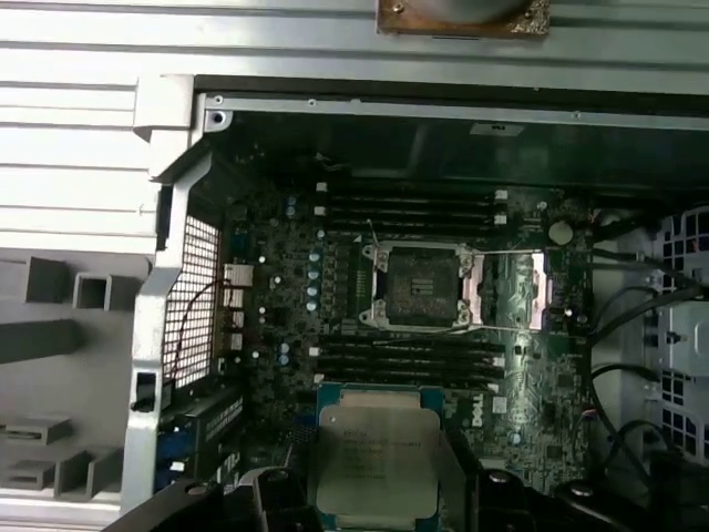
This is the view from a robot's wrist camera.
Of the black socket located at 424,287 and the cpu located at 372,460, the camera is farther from the black socket.
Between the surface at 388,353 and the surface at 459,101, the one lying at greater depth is the surface at 388,353.
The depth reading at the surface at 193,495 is 0.099 metres.
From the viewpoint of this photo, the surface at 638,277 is 0.380 metres away.
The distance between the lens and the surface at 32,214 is 0.406 metres.
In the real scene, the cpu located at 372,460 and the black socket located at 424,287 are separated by 0.229 metres, point to point.
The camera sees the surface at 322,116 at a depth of 0.236 metres.
